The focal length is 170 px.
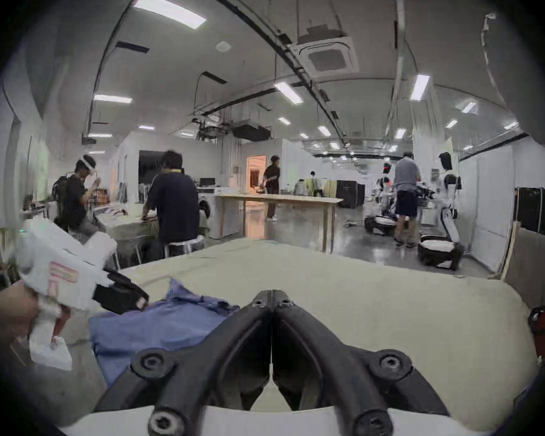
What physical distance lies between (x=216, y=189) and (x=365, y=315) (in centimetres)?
262.7

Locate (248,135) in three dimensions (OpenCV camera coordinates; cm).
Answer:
(-101.8, -354.6, 685.0)

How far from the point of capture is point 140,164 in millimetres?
5080

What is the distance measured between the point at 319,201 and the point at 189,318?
161.6 cm

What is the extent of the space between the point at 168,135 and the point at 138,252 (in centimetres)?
657.0

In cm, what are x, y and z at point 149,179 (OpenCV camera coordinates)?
(-467.8, -148.1, 540.1)

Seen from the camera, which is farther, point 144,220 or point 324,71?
point 324,71

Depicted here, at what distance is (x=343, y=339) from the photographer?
1.229ft

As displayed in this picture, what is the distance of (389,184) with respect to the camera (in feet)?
9.75

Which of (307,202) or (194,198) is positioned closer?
(194,198)

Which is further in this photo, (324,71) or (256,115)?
(256,115)

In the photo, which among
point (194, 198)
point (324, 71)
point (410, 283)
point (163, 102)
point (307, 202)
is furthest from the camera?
point (163, 102)

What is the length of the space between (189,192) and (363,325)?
1368 millimetres

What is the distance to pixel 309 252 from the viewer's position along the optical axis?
3.493ft

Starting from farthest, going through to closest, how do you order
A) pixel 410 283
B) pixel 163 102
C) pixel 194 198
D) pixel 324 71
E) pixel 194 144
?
pixel 194 144 > pixel 163 102 > pixel 324 71 > pixel 194 198 > pixel 410 283

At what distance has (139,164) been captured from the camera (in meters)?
5.04

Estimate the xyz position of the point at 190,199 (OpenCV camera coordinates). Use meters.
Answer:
(-0.650, -0.148, 1.265)

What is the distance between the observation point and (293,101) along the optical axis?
4.11m

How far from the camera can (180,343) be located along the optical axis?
325 mm

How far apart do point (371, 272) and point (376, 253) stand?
1.84 m

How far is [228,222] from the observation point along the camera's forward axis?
111.99 inches

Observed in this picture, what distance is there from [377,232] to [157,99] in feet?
26.59

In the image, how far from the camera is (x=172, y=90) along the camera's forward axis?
4438mm
